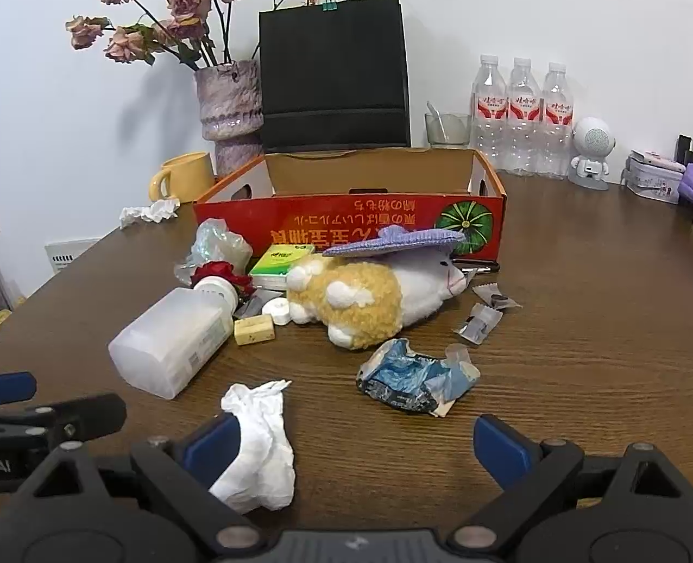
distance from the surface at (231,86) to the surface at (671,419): 785 millimeters
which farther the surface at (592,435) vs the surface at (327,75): The surface at (327,75)
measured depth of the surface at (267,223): 422 millimeters
